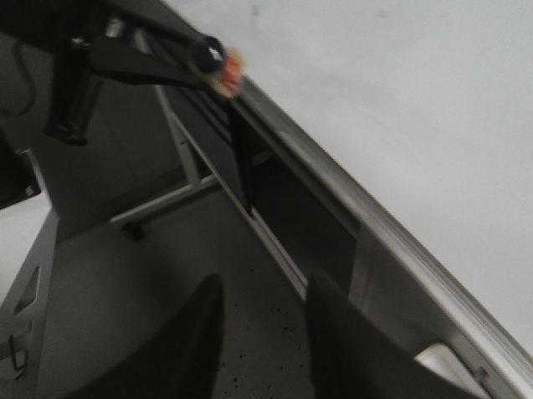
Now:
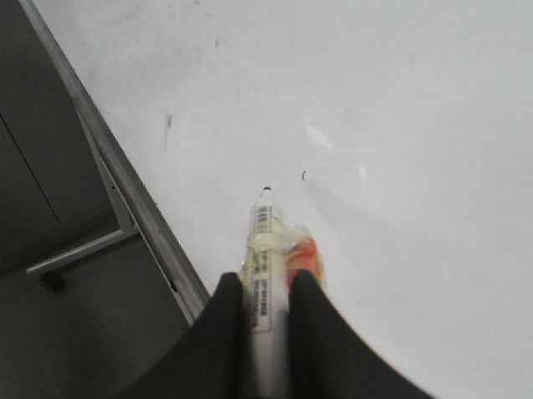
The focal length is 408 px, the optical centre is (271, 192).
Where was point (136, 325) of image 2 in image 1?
[208, 268]
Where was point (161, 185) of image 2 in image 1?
[258, 64]
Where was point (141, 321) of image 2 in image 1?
[213, 265]
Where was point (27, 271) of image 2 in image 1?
[110, 220]
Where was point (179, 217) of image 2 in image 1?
[277, 85]
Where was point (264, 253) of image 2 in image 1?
out of view
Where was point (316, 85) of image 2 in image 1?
out of view
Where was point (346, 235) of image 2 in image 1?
[434, 52]
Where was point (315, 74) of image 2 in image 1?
out of view
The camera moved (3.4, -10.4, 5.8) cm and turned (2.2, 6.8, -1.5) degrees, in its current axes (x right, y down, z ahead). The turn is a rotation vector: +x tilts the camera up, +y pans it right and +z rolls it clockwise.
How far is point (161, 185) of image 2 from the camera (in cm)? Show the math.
In image 1: (258, 64)
Lens distortion: small
With the camera's turn undone = (258, 64) rotated by (-2.2, -6.8, 1.5) degrees = (213, 79)
Parallax in y = 79 - 185 = -106 px
Pixels from centre = 79 - 192 = -113 px
Depth = (focal length * move down - pixels from centre * move ahead) / parallax = (408 * (-10.4) - (-113) * 5.8) / (-106) = (-4243.2 - (-655.4)) / (-106) = -3587.8 / (-106) = 33.8 cm
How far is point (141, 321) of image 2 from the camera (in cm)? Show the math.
In image 1: (213, 265)
Lens distortion: small
With the camera's turn undone = (213, 265) rotated by (-2.2, -6.8, 1.5) degrees = (160, 281)
Parallax in y = 281 - 321 = -40 px
Pixels from centre = 281 - 192 = 89 px
Depth = (focal length * move down - pixels from centre * move ahead) / parallax = (408 * (-10.4) - 89 * 5.8) / (-40) = (-4243.2 - 516.2) / (-40) = -4759.4 / (-40) = 119.0 cm
